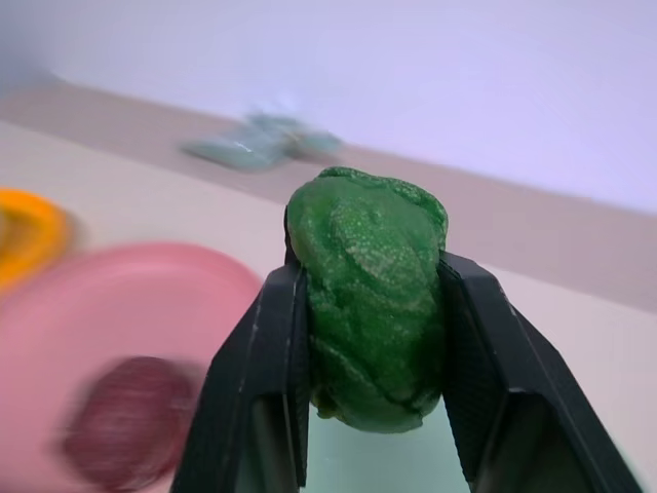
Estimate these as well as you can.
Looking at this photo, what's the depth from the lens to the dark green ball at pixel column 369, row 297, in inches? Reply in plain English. The depth of the dark green ball at pixel column 369, row 297 is 2.8 in.
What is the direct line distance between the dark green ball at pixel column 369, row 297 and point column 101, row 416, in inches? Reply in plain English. The actual distance between the dark green ball at pixel column 369, row 297 and point column 101, row 416 is close to 7.1 in.
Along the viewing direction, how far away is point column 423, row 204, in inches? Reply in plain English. The estimated depth of point column 423, row 204 from the camera is 3.6 in.
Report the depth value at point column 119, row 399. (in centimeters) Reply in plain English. The distance between the lens and point column 119, row 399 is 19.2 cm.
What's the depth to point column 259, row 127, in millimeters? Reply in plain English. The camera is separated from point column 259, row 127 by 530 mm.
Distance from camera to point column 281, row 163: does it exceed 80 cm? Nope.
